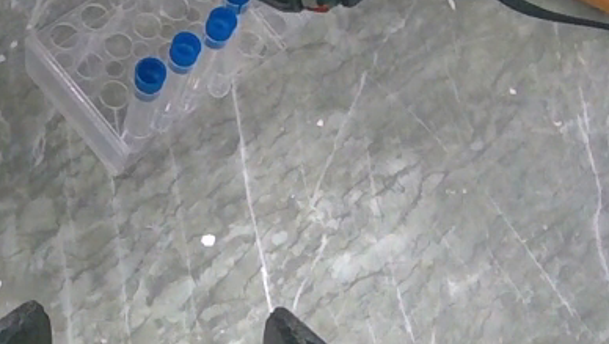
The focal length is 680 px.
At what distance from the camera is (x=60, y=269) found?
32.1 cm

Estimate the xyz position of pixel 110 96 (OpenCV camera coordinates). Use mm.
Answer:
(-101, -40, 348)

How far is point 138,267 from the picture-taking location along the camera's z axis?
335 mm

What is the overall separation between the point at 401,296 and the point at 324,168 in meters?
0.083

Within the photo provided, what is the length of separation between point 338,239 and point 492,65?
16.1cm

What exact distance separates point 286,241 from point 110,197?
9.7cm

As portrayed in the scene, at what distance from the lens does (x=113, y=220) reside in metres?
0.338

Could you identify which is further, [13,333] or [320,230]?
[320,230]

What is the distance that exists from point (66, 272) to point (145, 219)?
0.162ft

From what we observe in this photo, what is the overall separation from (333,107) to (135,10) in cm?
12.5

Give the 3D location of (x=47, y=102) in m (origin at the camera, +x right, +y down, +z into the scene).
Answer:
(-0.135, -0.037, 0.344)

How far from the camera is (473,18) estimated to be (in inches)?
18.31

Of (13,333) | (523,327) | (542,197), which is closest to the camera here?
(13,333)

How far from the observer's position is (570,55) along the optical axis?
485mm

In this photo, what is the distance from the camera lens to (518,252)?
1.388ft

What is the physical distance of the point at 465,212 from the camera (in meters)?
0.418

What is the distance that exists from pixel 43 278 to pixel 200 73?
0.461ft

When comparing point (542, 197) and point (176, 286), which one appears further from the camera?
point (542, 197)

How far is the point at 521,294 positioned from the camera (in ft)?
1.362

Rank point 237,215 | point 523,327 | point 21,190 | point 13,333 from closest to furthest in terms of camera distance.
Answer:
point 13,333
point 21,190
point 237,215
point 523,327

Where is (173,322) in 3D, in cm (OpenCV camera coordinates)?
(-6.6, 7.6, 33.4)

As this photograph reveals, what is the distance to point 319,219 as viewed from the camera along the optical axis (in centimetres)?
38.1
